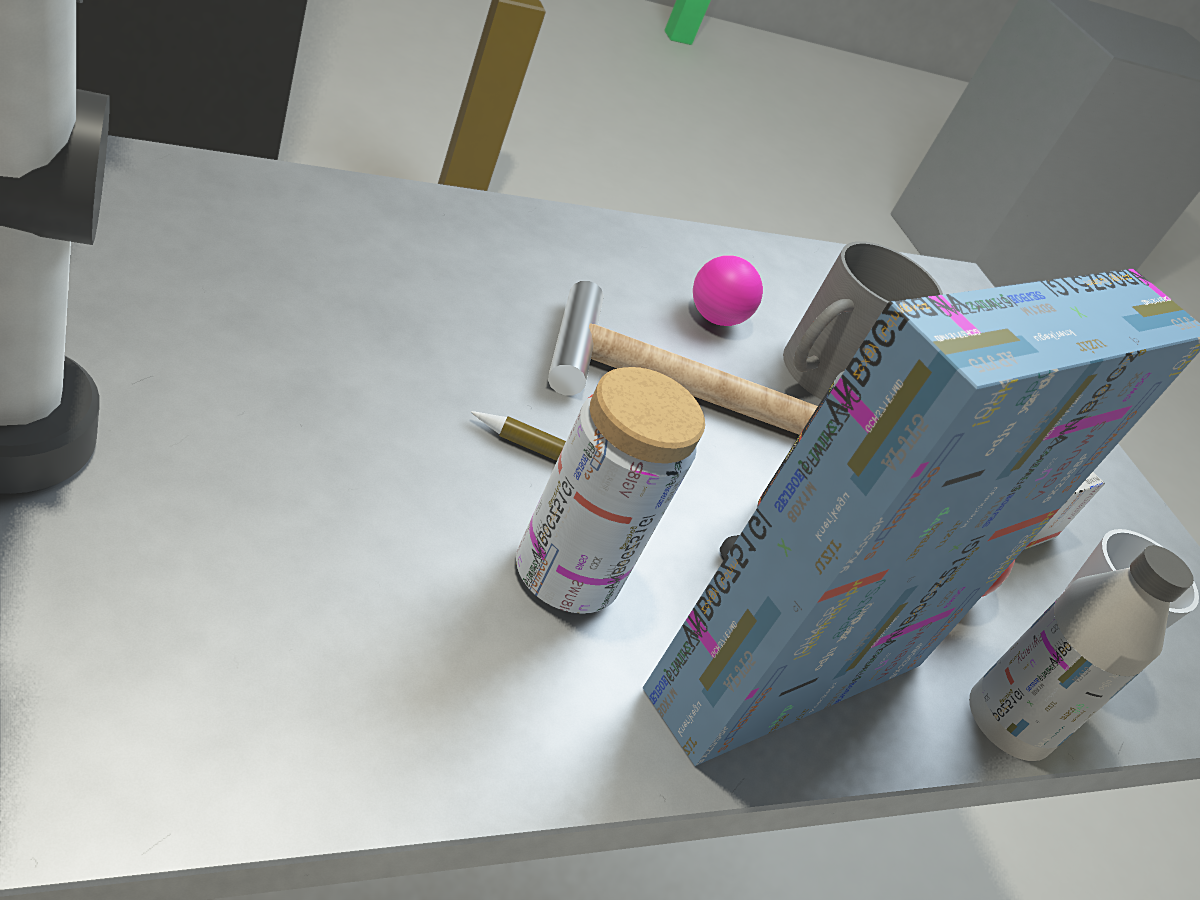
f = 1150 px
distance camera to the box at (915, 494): 0.494 meters
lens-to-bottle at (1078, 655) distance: 0.655 meters
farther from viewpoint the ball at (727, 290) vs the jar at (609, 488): the ball
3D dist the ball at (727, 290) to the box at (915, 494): 0.438 meters
